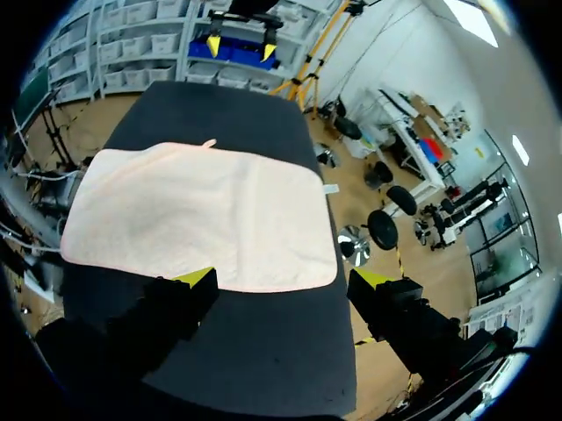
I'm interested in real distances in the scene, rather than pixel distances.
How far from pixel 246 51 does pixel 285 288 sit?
195.8 cm

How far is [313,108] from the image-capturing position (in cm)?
222.3

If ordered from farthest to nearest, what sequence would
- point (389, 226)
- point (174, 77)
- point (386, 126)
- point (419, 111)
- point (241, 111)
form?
point (386, 126), point (419, 111), point (174, 77), point (389, 226), point (241, 111)

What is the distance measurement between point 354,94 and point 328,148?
110.5 centimetres

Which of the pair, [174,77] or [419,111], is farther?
[419,111]

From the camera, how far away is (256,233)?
15.37 inches

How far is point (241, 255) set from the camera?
35.5 cm

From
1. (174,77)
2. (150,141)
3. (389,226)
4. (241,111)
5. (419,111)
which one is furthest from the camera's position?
(419,111)

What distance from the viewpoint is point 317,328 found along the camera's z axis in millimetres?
333

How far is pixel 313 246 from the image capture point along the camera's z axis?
0.428 meters

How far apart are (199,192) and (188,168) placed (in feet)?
0.249

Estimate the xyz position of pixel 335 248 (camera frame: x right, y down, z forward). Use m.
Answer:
(0.126, 0.104, 0.450)

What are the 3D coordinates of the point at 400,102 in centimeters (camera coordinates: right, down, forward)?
(131.6, -120.3, 154.7)

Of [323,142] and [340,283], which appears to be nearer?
[340,283]

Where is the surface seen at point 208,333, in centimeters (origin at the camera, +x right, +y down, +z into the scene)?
(-14.0, 23.0, 25.8)

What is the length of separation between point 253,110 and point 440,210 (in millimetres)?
2750

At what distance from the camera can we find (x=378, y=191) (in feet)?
6.515

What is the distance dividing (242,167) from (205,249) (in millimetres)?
227

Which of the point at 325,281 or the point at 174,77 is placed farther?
the point at 174,77

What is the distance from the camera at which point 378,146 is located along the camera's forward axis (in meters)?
2.505

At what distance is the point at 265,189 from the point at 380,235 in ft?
3.273

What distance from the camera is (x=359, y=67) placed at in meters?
1.749

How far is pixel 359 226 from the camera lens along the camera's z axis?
1.597 metres
